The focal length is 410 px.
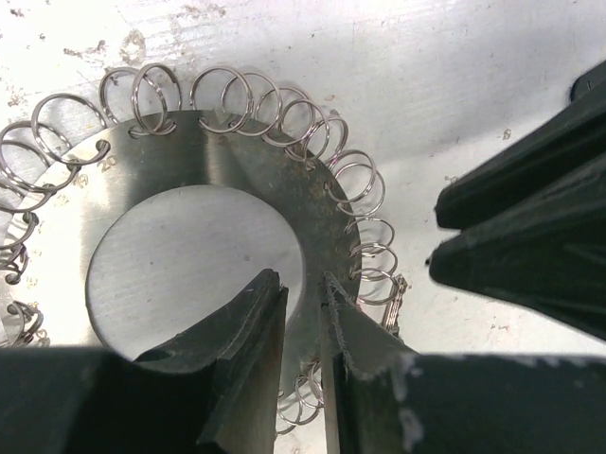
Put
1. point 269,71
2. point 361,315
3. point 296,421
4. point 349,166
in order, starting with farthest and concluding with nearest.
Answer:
point 296,421 → point 349,166 → point 269,71 → point 361,315

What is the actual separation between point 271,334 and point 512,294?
0.067 m

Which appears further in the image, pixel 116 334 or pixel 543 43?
pixel 543 43

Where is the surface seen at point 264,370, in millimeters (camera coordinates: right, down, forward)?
(-10, 36, 102)

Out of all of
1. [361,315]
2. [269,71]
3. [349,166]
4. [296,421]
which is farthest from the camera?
[296,421]

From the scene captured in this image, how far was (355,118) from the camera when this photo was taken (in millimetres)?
170

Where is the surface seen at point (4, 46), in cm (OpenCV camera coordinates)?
(-9.0, -5.4, 12.5)

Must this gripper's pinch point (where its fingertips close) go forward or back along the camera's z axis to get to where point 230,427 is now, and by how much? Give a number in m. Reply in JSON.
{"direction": "back", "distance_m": 0.084}

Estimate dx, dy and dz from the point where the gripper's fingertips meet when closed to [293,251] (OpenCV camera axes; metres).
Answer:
(-0.002, -0.008, 0.028)

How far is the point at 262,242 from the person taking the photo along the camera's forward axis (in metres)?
0.172

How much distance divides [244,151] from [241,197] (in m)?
0.018

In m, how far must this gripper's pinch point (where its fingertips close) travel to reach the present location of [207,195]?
0.047

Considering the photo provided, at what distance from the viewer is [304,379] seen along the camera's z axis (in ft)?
0.654

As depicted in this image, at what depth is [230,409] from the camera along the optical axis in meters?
0.065

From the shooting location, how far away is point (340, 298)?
0.110m

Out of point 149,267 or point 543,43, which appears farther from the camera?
point 543,43

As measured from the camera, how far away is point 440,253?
0.114m

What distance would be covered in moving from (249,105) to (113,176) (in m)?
0.055

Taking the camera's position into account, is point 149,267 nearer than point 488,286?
No

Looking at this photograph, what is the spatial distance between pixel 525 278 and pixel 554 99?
5.63 inches

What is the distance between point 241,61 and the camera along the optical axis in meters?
0.148

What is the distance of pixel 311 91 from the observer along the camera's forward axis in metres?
0.160

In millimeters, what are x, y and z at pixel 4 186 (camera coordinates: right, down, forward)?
(-97, -13, 135)

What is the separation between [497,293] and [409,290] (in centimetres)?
9.6

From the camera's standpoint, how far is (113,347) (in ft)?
0.535

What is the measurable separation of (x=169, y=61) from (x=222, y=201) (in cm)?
5.3

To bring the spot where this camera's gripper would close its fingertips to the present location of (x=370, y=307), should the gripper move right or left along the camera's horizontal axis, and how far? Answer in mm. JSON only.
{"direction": "right", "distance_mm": 35}
